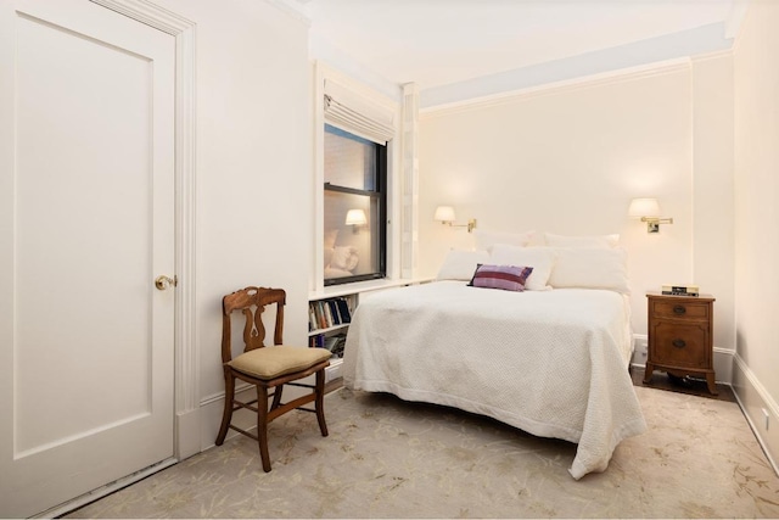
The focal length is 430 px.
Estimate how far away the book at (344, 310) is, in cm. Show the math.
Endpoints: (340, 297), (347, 323)
Real size ≈ 21.6 cm
Apparent size = sqrt((347 - 340)^2 + (323 - 297)^2) = 27 px
Depth = focal length * real size / apparent size = 430 * 21.6 / 27 = 344.0 cm
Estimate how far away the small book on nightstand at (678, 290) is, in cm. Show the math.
Endpoints: (661, 290), (699, 292)
Real size ≈ 28.3 cm
Apparent size = sqrt((699 - 661)^2 + (292 - 290)^2) = 38 px
Depth = focal length * real size / apparent size = 430 * 28.3 / 38 = 320.2 cm
